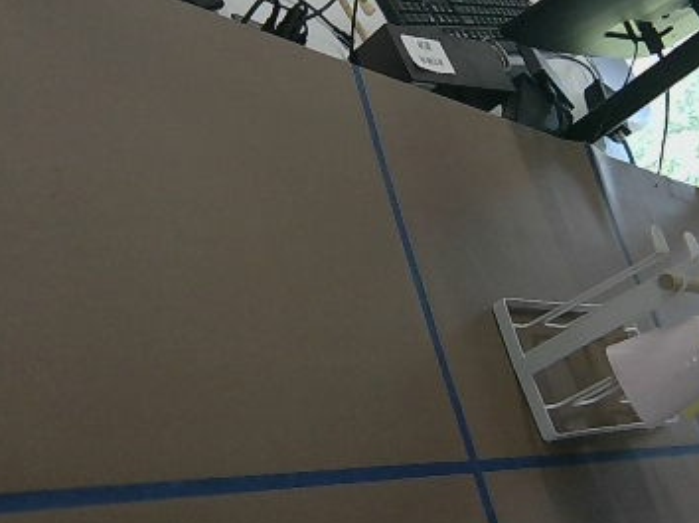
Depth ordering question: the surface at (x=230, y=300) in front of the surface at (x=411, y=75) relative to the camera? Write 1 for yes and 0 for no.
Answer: 1
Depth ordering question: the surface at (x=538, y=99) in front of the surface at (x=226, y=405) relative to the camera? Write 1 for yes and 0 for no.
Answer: 0
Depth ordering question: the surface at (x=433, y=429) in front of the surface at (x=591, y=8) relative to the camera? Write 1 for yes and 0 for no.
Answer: 1
